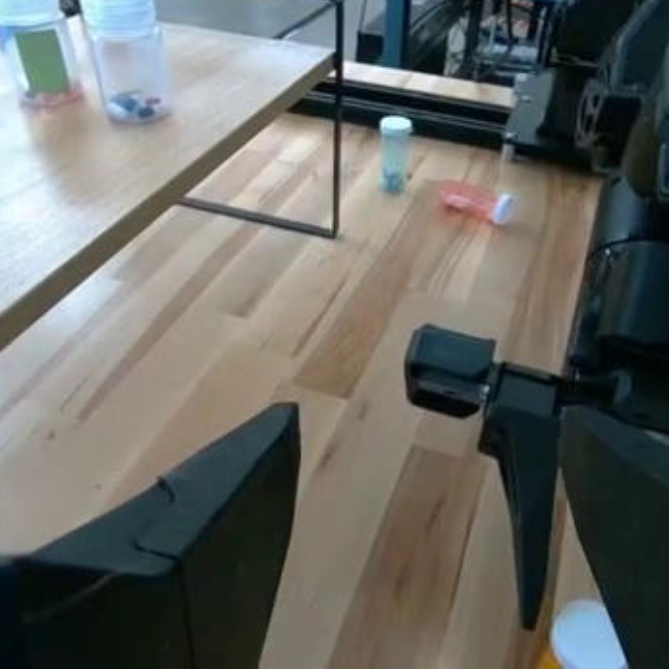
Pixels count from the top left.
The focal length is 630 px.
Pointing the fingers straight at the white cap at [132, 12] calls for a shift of 12.8 centimeters to the left and 9.4 centimeters up.
